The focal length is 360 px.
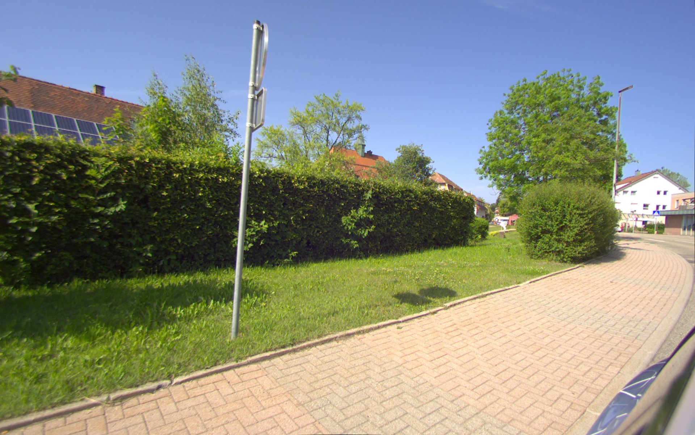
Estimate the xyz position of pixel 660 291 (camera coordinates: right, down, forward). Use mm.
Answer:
(6080, 1433, 6876)

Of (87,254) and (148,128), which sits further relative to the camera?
(148,128)

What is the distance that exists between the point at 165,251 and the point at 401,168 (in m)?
24.8

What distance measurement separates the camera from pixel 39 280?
5478 millimetres

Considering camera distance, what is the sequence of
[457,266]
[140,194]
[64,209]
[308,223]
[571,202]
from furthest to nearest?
[571,202], [308,223], [457,266], [140,194], [64,209]

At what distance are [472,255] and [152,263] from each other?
8.24 metres

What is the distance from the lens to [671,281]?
8.08m

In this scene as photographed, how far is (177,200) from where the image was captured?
671 cm

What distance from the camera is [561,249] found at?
9.79 metres

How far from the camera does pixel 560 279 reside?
23.9ft

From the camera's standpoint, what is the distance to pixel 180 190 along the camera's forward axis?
22.0 feet

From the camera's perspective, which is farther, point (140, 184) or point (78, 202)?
point (140, 184)

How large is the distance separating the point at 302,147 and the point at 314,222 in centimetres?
3492

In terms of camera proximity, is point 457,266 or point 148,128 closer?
point 457,266

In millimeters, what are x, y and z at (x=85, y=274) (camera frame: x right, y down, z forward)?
(-4194, 961, 5869)

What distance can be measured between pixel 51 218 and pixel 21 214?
370mm

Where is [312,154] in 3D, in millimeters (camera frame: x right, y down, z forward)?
(-3357, -6211, 39332)

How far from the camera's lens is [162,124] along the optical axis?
31.3 ft

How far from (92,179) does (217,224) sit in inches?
89.4

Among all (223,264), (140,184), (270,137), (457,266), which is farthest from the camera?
(270,137)

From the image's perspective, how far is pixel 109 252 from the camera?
6.07m

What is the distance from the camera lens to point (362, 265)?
821 cm

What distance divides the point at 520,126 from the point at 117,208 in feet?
92.2
